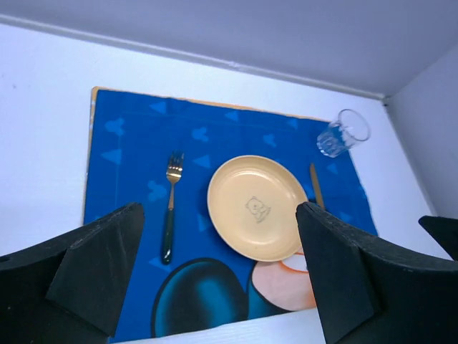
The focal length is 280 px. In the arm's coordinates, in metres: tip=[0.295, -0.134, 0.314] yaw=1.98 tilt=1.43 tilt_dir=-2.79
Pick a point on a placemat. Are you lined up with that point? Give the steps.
Placemat: at (210, 287)
Going straight down, the gripper lands at: (149, 288)
Error right in the image ≈ 0.090 m
Error up in the image ≈ 0.007 m
Image right, in the arm's axes = (cos(yaw), sin(yaw)) = (cos(1.98), sin(1.98)) = (-0.398, 0.917)
Image up, in the arm's axes = (-sin(yaw), cos(yaw)) = (-0.917, -0.398)
Move = error right * image right + error up * image up = 0.090 * (-0.398, 0.917) + 0.007 * (-0.917, -0.398) = (-0.042, 0.080) m
Goal = tip + move = (0.295, -0.134) + (-0.042, 0.080) = (0.253, -0.054) m
Length of the move = sqrt((-0.042)^2 + 0.080^2) = 0.090 m
Lined up (within 0.02 m)? 0.090 >= 0.02, so no
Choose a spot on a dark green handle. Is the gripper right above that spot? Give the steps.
Dark green handle: at (167, 240)
Going straight down, the gripper lands at: (149, 288)
Error right in the image ≈ 0.018 m
Error up in the image ≈ 0.069 m
Image right, in the arm's axes = (cos(yaw), sin(yaw)) = (cos(1.98), sin(1.98)) = (-0.398, 0.917)
Image up, in the arm's axes = (-sin(yaw), cos(yaw)) = (-0.917, -0.398)
Move = error right * image right + error up * image up = 0.018 * (-0.398, 0.917) + 0.069 * (-0.917, -0.398) = (-0.070, -0.011) m
Goal = tip + move = (0.295, -0.134) + (-0.070, -0.011) = (0.225, -0.145) m
Length of the move = sqrt((-0.070)^2 + (-0.011)^2) = 0.071 m
Lined up (within 0.02 m)? 0.071 >= 0.02, so no
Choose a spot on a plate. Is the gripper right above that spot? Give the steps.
Plate: at (255, 196)
Going straight down, the gripper lands at: (149, 288)
Error right in the image ≈ 0.169 m
Error up in the image ≈ 0.168 m
Image right, in the arm's axes = (cos(yaw), sin(yaw)) = (cos(1.98), sin(1.98)) = (-0.398, 0.917)
Image up, in the arm's axes = (-sin(yaw), cos(yaw)) = (-0.917, -0.398)
Move = error right * image right + error up * image up = 0.169 * (-0.398, 0.917) + 0.168 * (-0.917, -0.398) = (-0.221, 0.088) m
Goal = tip + move = (0.295, -0.134) + (-0.221, 0.088) = (0.074, -0.046) m
Length of the move = sqrt((-0.221)^2 + 0.088^2) = 0.238 m
Lined up (within 0.02 m)? 0.238 >= 0.02, so no
